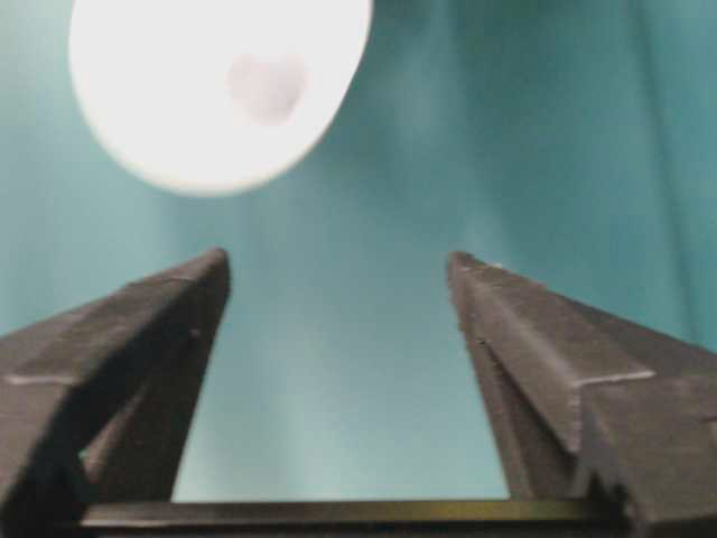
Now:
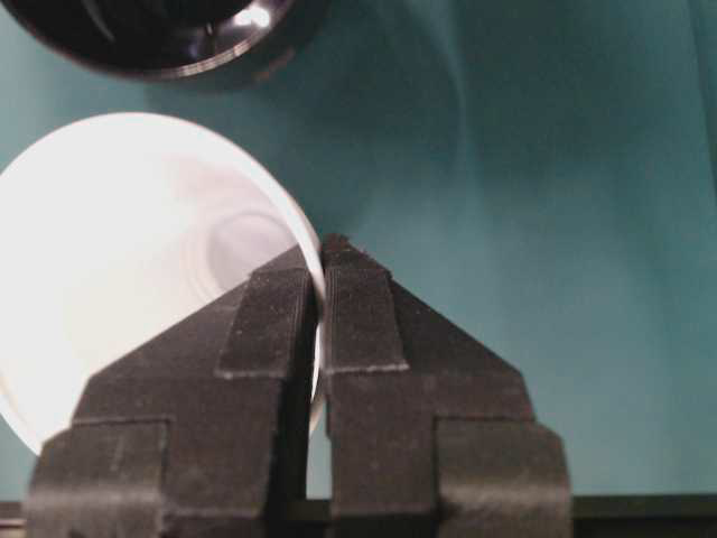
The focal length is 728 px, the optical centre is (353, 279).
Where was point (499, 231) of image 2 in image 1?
[464, 101]
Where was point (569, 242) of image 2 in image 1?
[521, 110]
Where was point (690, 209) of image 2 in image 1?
[616, 82]
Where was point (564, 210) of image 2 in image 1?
[515, 84]
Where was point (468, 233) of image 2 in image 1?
[440, 103]
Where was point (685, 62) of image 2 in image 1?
out of view
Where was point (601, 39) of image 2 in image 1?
out of view
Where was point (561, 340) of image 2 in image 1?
[519, 191]
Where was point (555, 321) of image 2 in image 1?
[513, 175]
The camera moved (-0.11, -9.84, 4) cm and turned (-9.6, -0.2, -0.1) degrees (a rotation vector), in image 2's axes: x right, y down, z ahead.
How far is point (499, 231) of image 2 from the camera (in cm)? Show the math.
Same point in image 1: (464, 101)
Lens distortion: small
Without the rotation = (464, 101) rotated by (9.6, 0.2, 0.1) degrees = (474, -35)
Shift in y = -35 - 231 = -266 px
Pixels from centre = -35 - 279 = -314 px
Depth = (focal length * move down - pixels from centre * move ahead) / shift = (728 * (-9.84) - (-314) * 4) / (-266) = (-7163.52 - (-1256)) / (-266) = -5907.52 / (-266) = 22.2 cm
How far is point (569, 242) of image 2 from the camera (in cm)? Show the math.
Same point in image 1: (521, 110)
Lens distortion: small
Without the rotation = (521, 110) rotated by (9.6, 0.2, 0.1) degrees = (534, -25)
Shift in y = -25 - 242 = -267 px
Pixels from centre = -25 - 279 = -304 px
Depth = (focal length * move down - pixels from centre * move ahead) / shift = (728 * (-9.84) - (-304) * 4) / (-267) = (-7163.52 - (-1216)) / (-267) = -5947.52 / (-267) = 22.3 cm
